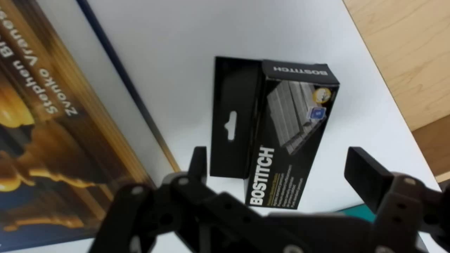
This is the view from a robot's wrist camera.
- Before the grasp: does the black Bostitch box fit within a 16 centimeters grip aperture?
1) Yes 2) No
- 1)
